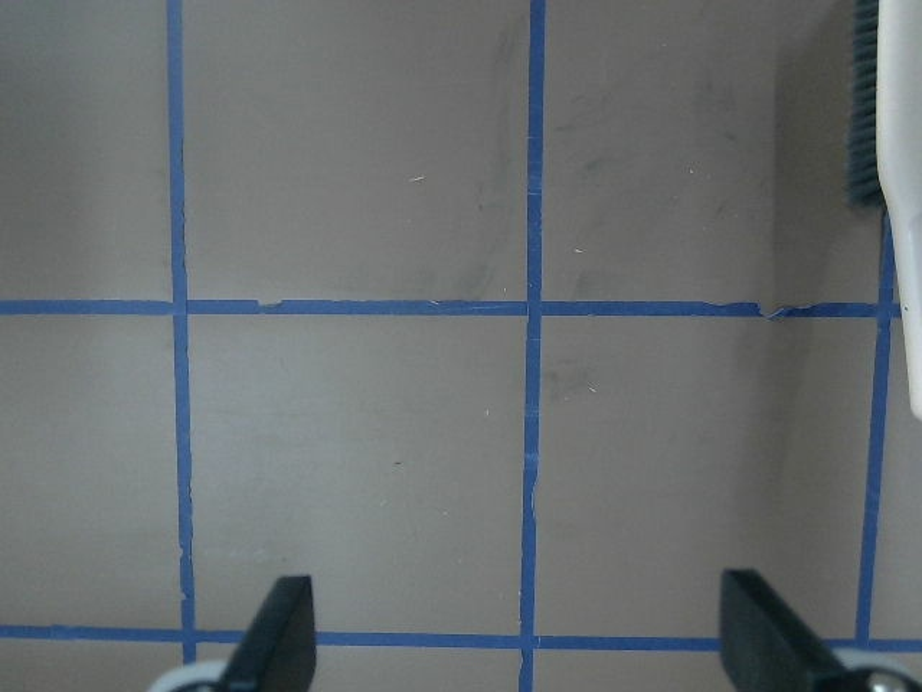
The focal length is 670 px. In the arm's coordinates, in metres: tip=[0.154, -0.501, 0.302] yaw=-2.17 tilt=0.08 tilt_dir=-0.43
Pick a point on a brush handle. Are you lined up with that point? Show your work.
Brush handle: pixel (901, 195)
Spot straight below the gripper: (491, 421)
Error right in the image ~ 0.243 m
Error up in the image ~ 0.138 m
Image right, in the arm's axes = (cos(yaw), sin(yaw)) = (cos(-2.17), sin(-2.17)) = (-0.564, -0.826)
Image up, in the arm's axes = (-sin(yaw), cos(yaw)) = (0.826, -0.564)
Move = error right * image right + error up * image up = 0.243 * (-0.564, -0.826) + 0.138 * (0.826, -0.564) = (-0.023, -0.279) m
New position = tip + move = (0.154, -0.501) + (-0.023, -0.279) = (0.131, -0.780) m
Distance to move = sqrt((-0.023)**2 + (-0.279)**2) = 0.280 m
Lined up (within 0.02 m)? 0.280 >= 0.02, so no
